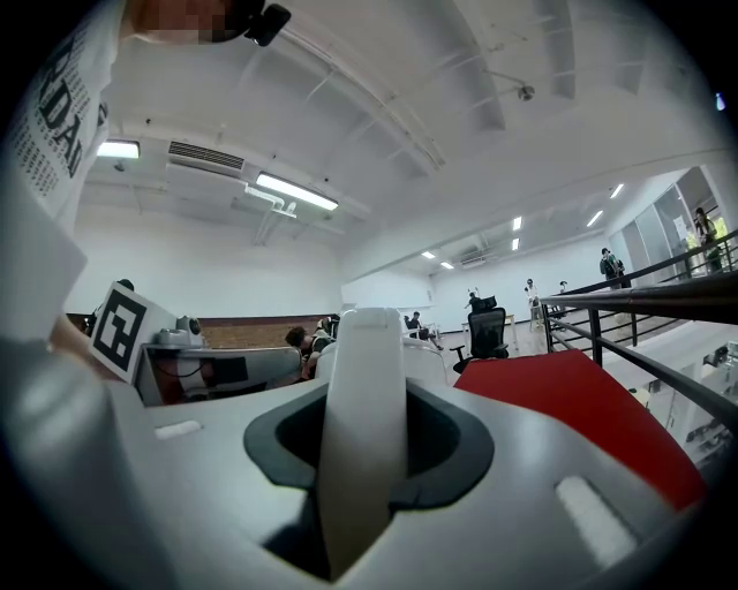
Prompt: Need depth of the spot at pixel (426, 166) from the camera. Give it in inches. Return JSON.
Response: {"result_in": 90.7}

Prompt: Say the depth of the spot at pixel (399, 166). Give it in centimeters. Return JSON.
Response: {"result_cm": 238.4}

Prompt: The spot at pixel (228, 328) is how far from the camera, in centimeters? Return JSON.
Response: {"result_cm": 225.2}

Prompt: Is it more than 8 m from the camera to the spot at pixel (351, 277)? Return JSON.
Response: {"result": false}

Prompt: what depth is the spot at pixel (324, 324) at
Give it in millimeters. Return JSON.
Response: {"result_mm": 2267}

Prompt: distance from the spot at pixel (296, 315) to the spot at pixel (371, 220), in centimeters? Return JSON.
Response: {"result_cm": 235.9}

